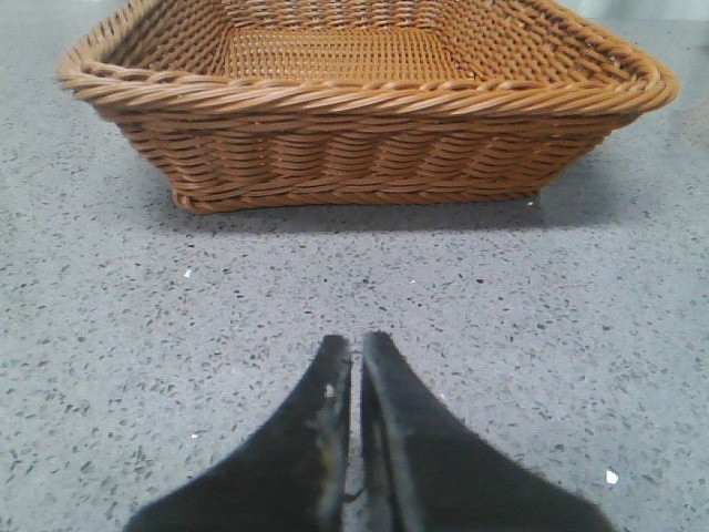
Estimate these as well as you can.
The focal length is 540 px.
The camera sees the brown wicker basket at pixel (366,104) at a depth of 19.1 cm.
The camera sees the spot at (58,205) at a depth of 24.3 cm.
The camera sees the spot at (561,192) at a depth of 27.3 cm.
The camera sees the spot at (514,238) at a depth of 23.7 cm.
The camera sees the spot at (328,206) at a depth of 25.1 cm.
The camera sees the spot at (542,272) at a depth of 21.9 cm.
